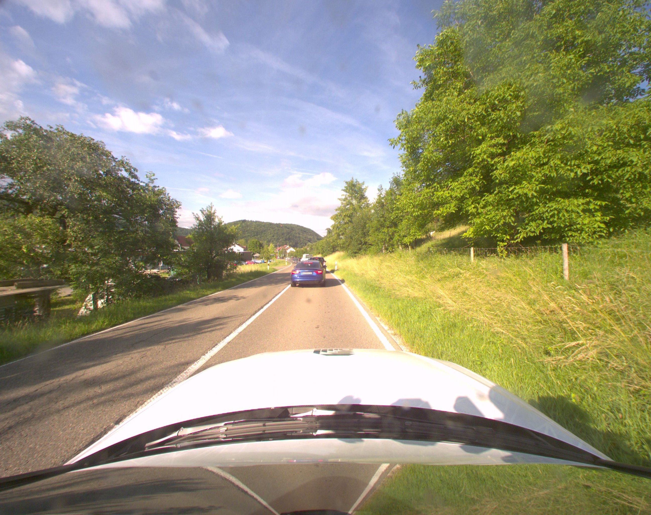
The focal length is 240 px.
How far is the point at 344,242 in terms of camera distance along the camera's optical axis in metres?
42.2

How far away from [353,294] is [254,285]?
6.46 metres

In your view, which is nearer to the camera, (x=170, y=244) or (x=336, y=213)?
(x=170, y=244)

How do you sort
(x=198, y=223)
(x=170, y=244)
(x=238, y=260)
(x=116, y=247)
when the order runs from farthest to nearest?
(x=238, y=260), (x=198, y=223), (x=170, y=244), (x=116, y=247)

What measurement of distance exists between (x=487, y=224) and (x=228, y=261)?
14.4 meters

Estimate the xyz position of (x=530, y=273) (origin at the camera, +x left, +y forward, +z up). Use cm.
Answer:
(-494, 600, -42)

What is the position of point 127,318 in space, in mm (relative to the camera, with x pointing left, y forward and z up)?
(5213, 6284, -1584)

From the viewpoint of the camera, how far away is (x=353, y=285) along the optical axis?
39.6ft

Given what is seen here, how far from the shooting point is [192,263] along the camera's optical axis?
15.3m

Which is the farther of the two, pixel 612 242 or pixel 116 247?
pixel 116 247

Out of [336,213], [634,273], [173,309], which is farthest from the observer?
[336,213]

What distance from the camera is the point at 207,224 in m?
16.8

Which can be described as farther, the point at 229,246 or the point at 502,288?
the point at 229,246

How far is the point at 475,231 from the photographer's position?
9440mm

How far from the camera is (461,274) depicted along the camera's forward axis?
27.6 feet

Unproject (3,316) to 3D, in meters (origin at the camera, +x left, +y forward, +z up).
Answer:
(8.68, 6.48, -1.58)

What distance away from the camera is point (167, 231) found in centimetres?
1026

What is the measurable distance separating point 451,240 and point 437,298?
52.6ft

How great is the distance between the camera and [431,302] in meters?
6.16

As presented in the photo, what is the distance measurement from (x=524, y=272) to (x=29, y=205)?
1565 centimetres

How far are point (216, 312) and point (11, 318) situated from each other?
451cm

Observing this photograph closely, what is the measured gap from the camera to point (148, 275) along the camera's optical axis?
10680mm

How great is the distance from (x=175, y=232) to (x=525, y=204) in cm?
1361
